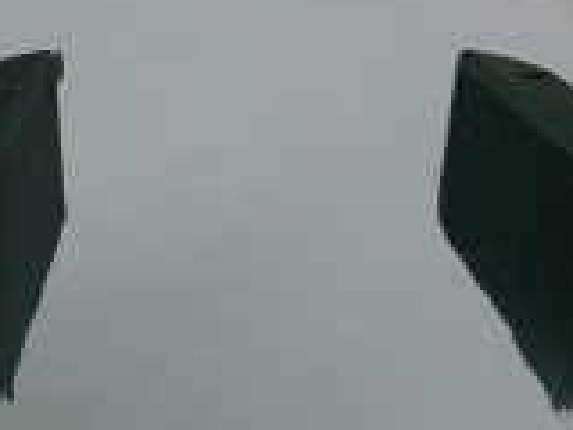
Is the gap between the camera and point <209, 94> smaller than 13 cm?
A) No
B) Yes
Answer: A)
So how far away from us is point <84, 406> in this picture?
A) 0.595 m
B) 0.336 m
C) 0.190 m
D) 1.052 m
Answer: C)
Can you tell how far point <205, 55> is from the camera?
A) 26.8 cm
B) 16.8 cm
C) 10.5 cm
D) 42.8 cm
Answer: A)
